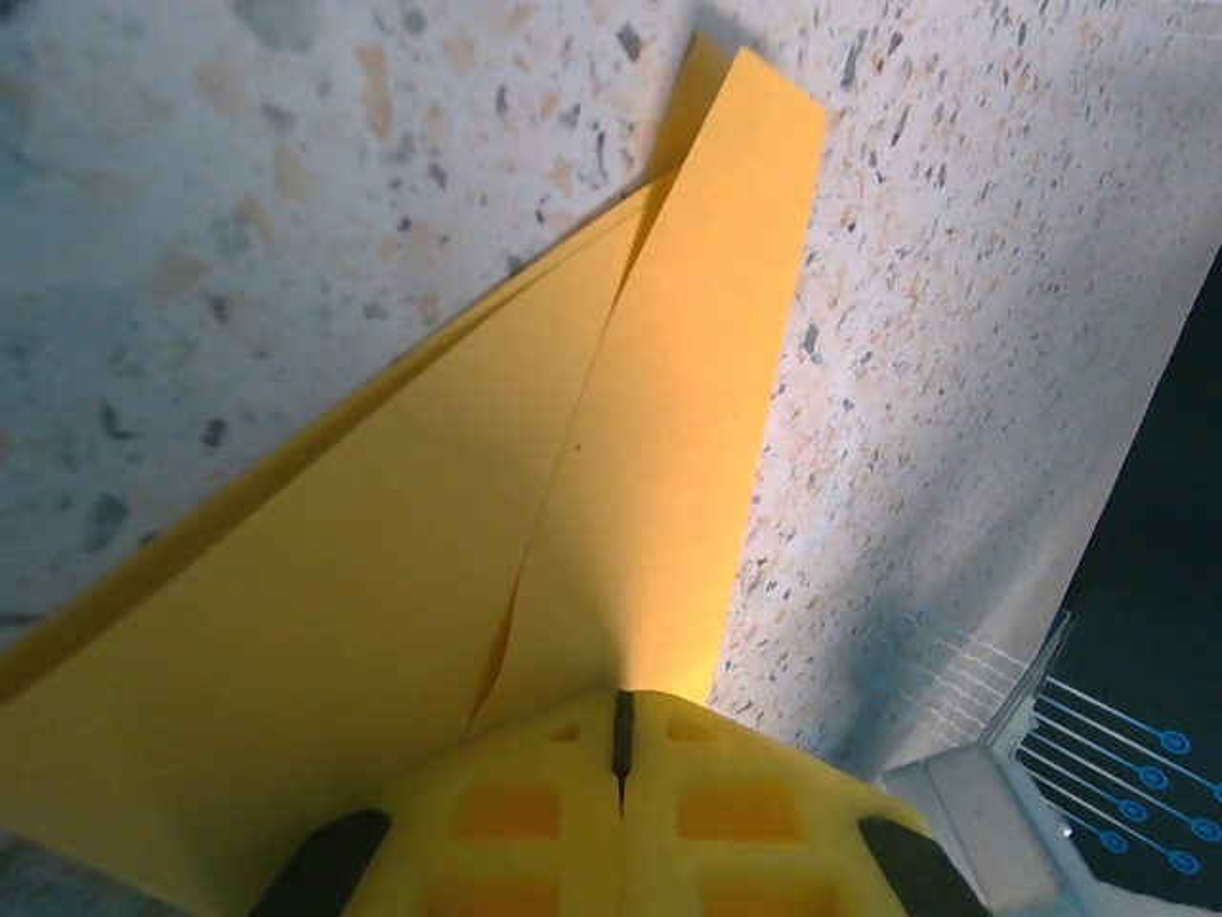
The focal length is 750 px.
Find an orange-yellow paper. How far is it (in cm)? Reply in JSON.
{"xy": [308, 644], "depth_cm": 5.5}
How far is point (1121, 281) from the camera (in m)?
0.227
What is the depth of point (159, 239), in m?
0.040
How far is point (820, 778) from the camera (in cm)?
6.8
